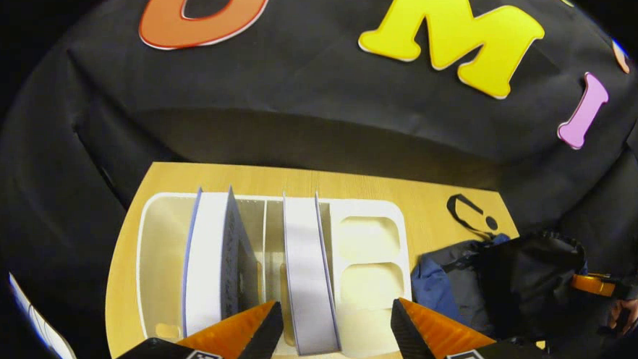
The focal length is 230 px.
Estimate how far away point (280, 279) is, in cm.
37.3
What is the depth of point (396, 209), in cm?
31.5
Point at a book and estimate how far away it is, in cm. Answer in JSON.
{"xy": [302, 286], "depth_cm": 17.9}
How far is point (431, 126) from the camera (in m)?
0.46
